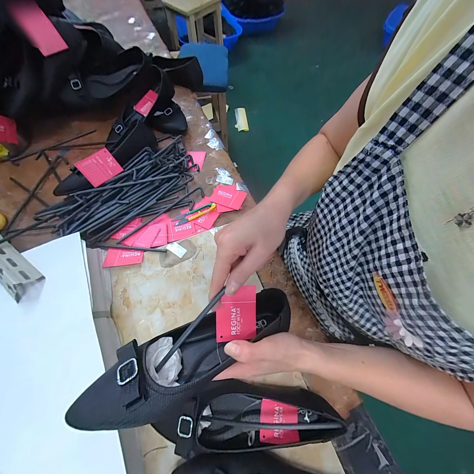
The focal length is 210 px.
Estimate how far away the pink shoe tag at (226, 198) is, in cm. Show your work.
Edges: (209, 197), (246, 197)
Physical size parallel to the image plane ≈ 8.5 cm
Size in pixels = 246 − 209 = 37 px
Distance = focal length × physical size ÷ size in pixels = 210 × 8.5 ÷ 37 = 48.2 cm
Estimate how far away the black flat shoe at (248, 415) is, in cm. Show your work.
Edges: (152, 426), (330, 405)
Physical size parallel to the image plane ≈ 25.5 cm
Size in pixels = √((330 − 152)² + (426 − 405)²) = 179 px
Distance = focal length × physical size ÷ size in pixels = 210 × 25.5 ÷ 179 = 29.9 cm
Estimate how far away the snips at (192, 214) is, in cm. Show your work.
Edges: (174, 221), (216, 205)
Physical size parallel to the image plane ≈ 9.8 cm
Size in pixels = √((216 − 174)² + (221 − 205)²) = 45 px
Distance = focal length × physical size ÷ size in pixels = 210 × 9.8 ÷ 45 = 45.7 cm
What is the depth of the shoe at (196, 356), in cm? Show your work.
Edges: (72, 427), (276, 288)
Physical size parallel to the image plane ≈ 29.3 cm
Size in pixels = √((276 − 72)² + (427 − 288)²) = 247 px
Distance = focal length × physical size ÷ size in pixels = 210 × 29.3 ÷ 247 = 24.9 cm
